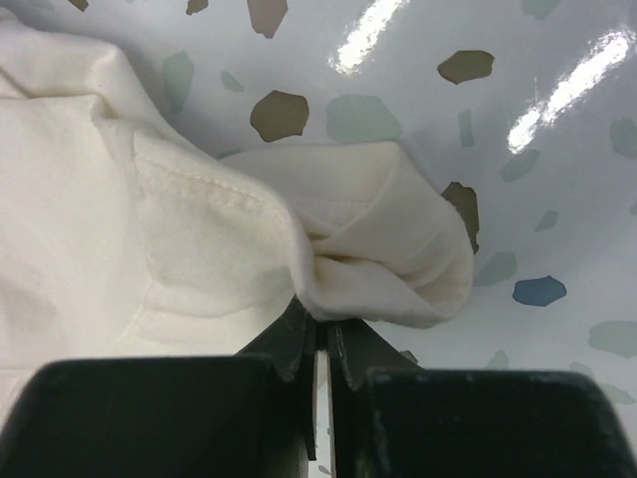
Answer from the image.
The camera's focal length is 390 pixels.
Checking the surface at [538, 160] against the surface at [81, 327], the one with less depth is the surface at [538, 160].
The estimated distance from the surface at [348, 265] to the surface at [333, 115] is 4.8 centimetres.
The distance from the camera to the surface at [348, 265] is 13.0 centimetres.
